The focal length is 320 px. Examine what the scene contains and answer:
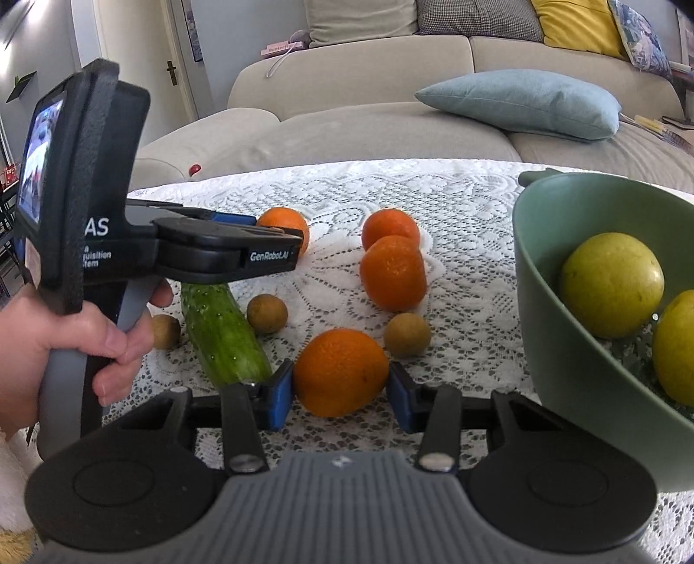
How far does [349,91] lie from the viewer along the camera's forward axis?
102.2 centimetres

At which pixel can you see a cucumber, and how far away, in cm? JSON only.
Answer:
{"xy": [221, 334], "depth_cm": 16.4}

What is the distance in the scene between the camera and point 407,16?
87.7 cm

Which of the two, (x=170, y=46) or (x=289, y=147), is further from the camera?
(x=170, y=46)

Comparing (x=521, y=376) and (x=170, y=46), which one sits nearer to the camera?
(x=521, y=376)

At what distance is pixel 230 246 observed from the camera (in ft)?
0.408

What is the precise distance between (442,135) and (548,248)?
1.538 feet

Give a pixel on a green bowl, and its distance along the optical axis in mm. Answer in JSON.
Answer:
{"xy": [546, 303], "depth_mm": 88}

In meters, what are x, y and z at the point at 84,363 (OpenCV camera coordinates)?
(-0.120, 0.033, 0.113)

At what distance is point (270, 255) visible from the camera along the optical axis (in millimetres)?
149

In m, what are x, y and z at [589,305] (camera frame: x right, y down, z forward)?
(0.133, 0.007, 0.139)

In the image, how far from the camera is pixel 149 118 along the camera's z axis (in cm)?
202.1

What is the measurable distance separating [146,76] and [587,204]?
2.981 m

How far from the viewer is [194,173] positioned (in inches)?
28.33

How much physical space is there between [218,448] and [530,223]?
19.7 cm

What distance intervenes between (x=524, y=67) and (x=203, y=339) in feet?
4.110

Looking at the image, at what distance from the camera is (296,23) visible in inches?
40.51

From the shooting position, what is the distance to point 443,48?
0.869m

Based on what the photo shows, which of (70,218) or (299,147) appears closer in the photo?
(70,218)
